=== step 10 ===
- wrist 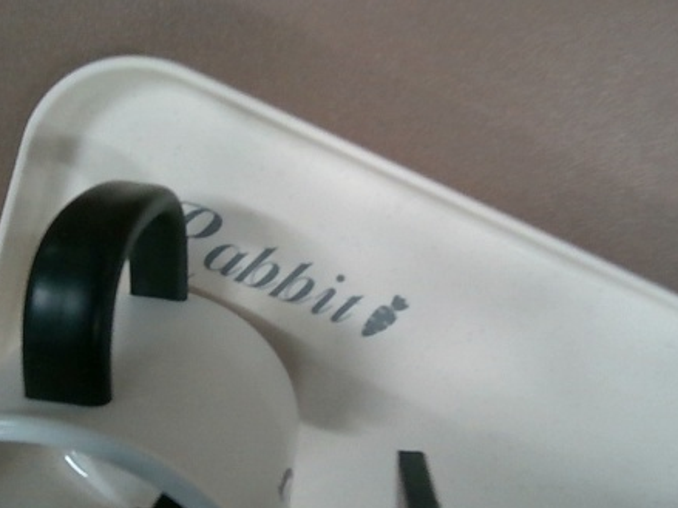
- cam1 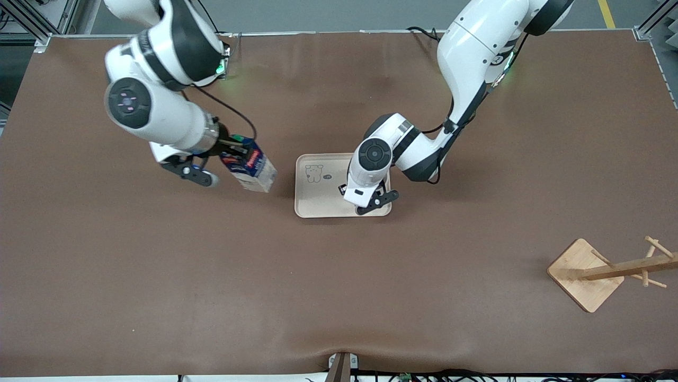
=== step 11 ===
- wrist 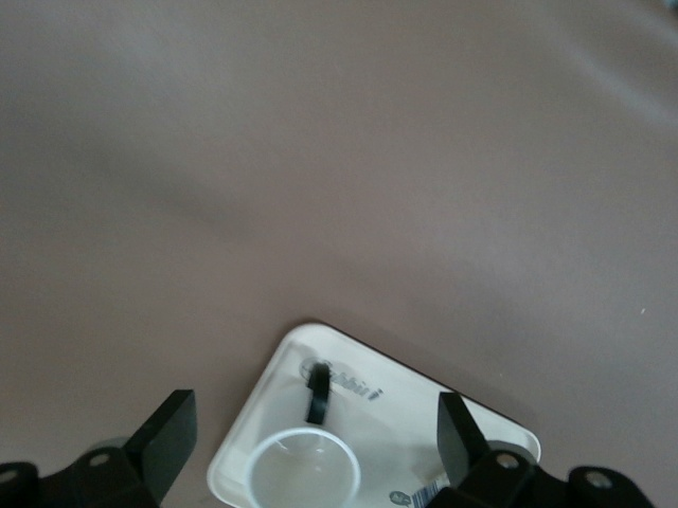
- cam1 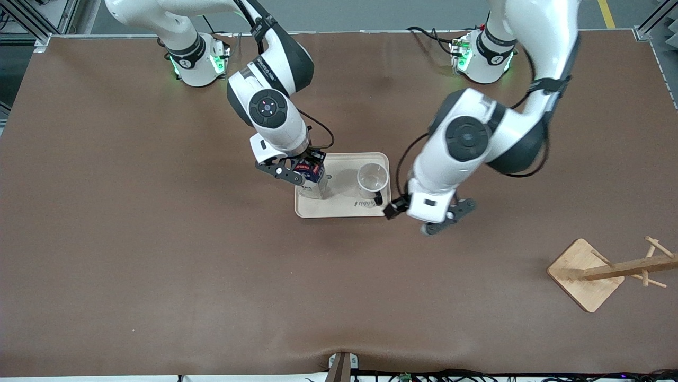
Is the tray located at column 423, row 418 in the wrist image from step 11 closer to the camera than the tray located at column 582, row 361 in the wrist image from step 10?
no
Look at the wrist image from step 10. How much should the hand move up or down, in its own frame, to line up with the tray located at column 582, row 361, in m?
up 0.034
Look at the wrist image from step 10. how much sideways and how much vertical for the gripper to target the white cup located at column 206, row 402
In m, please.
left 0.018, then up 0.039
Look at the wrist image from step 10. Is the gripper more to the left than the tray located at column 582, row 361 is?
yes
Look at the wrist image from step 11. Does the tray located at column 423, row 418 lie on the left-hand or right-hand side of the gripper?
right
